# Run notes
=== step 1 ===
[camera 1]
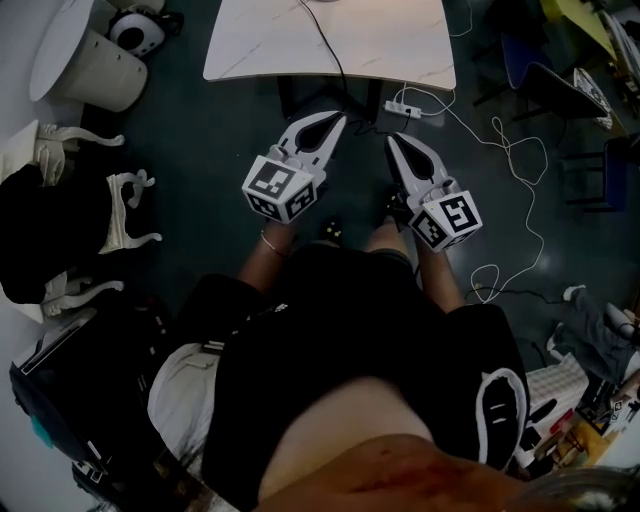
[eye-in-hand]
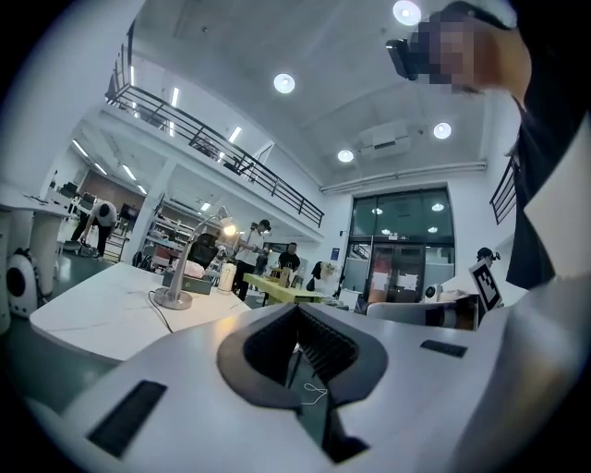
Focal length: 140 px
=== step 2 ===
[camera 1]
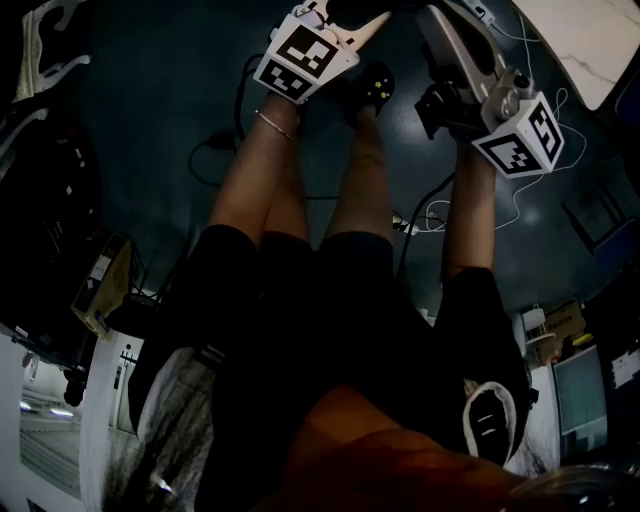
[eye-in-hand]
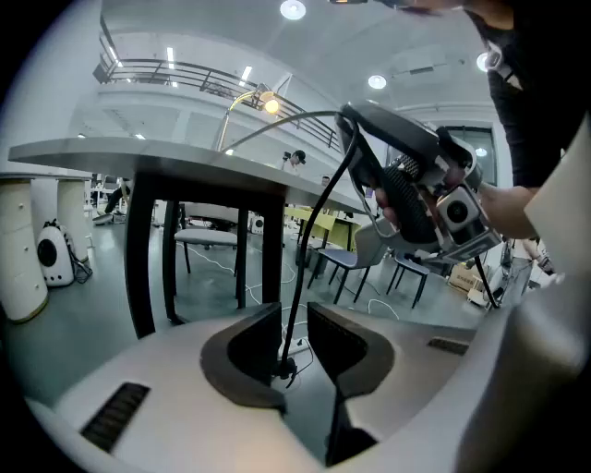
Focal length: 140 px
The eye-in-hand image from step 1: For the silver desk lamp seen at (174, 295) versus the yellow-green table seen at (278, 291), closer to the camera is the silver desk lamp.
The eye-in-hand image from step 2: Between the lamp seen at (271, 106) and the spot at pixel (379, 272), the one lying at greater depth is the spot at pixel (379, 272).
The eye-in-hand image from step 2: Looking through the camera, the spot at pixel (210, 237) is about 0.82m away.
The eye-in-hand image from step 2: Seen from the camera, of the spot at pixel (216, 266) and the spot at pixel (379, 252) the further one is the spot at pixel (216, 266).
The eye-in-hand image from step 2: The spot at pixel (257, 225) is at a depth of 3.03m.
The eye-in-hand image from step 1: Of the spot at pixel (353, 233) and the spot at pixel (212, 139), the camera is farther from the spot at pixel (353, 233).
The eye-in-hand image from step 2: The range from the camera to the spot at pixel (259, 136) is 2.89m.
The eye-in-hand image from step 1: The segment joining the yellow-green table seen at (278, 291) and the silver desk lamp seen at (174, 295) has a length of 1.32m.
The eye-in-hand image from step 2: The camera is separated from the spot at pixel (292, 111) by 3.07m.
